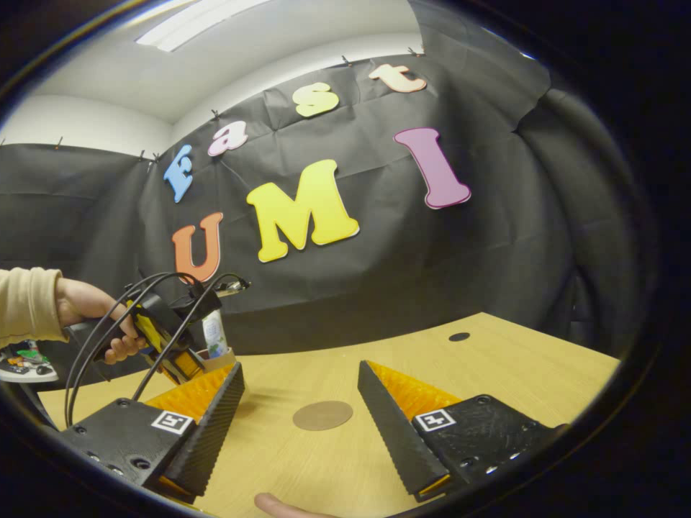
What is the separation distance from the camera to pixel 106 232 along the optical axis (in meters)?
0.74

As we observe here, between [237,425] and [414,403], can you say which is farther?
[237,425]

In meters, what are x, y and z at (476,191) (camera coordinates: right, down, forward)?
(0.383, -0.215, 0.554)

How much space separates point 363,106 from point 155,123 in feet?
7.84

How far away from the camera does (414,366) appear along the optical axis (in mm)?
407

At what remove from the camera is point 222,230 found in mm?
827

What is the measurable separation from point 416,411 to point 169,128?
9.820ft

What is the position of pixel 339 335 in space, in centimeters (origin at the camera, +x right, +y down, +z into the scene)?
(-1.2, 26.1, 66.5)

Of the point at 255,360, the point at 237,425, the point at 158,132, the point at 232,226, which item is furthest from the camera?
the point at 158,132

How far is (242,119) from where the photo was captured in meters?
0.89

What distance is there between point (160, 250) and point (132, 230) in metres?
0.33

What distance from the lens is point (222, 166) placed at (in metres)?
0.88

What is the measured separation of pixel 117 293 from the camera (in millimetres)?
746

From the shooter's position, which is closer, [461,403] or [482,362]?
[461,403]

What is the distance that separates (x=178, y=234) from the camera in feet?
2.95

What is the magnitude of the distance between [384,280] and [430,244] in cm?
16.7

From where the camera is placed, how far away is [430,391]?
0.317ft

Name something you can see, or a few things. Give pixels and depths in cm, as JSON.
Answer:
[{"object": "coaster", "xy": [323, 415], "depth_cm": 28.0}]
